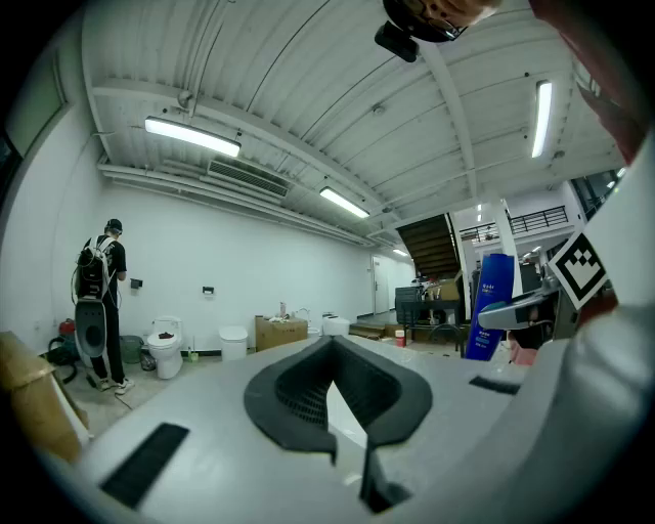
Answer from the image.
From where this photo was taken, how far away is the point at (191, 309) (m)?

About 1.85 m

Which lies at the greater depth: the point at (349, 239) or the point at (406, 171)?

The point at (349, 239)

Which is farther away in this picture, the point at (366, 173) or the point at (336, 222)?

The point at (336, 222)

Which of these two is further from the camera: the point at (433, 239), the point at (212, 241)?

The point at (433, 239)

